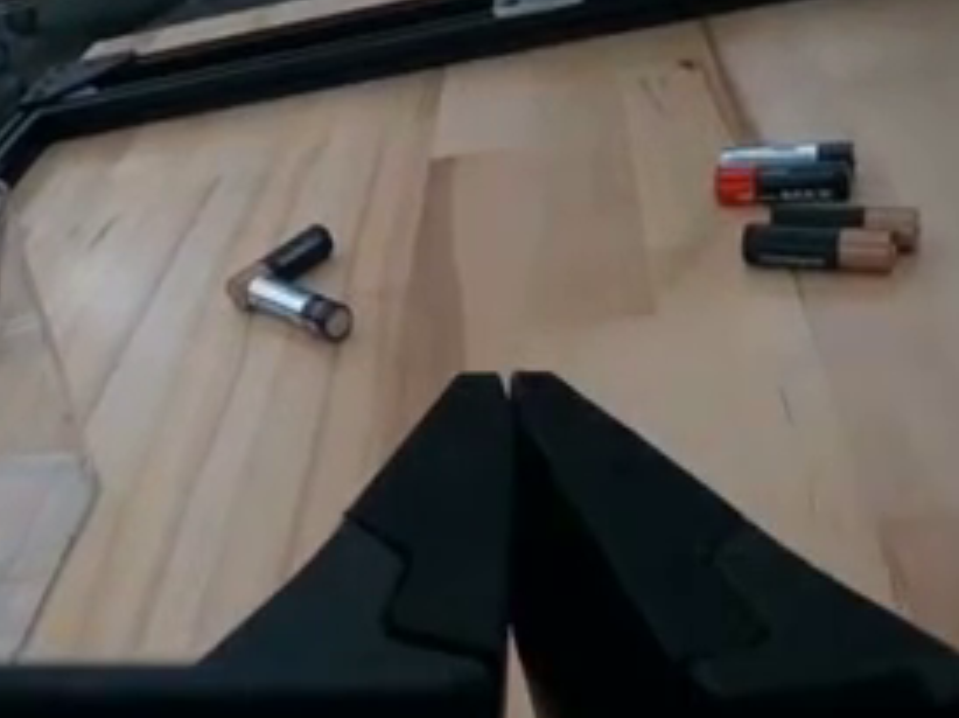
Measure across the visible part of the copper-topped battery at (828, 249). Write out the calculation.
Real size ≈ 5.0 cm
Opposite edges: (743, 246), (897, 252)
Apparent size = sqrt((897 - 743)^2 + (252 - 246)^2) = 154 px
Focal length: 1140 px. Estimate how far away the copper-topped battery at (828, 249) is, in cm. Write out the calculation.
Depth = focal length * real size / apparent size = 1140 * 5.0 / 154 = 37.0 cm
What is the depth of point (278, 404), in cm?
40.2
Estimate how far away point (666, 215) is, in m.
0.45
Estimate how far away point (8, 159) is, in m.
0.66
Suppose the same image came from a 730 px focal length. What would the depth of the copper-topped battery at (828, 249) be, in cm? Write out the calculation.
Depth = focal length * real size / apparent size = 730 * 5.0 / 154 = 23.7 cm
